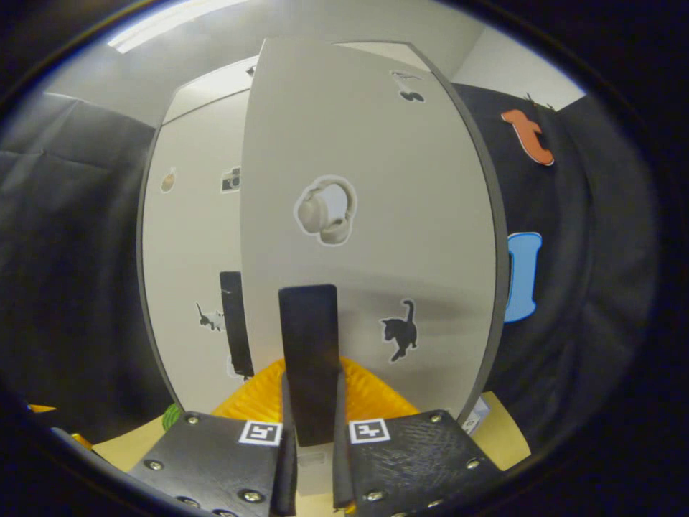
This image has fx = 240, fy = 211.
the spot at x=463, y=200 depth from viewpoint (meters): 0.16
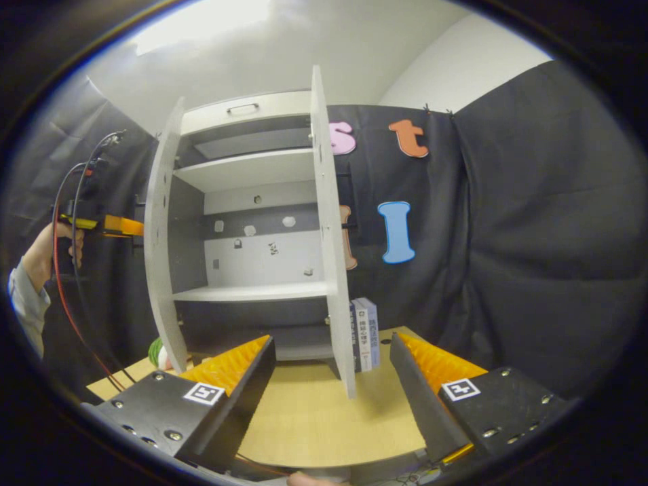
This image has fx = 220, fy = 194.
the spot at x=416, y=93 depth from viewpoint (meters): 1.26
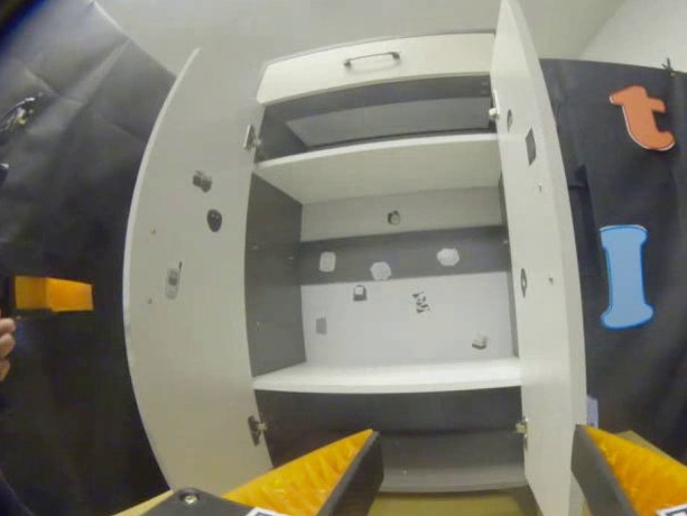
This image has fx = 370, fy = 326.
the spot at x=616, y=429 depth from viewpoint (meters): 0.66
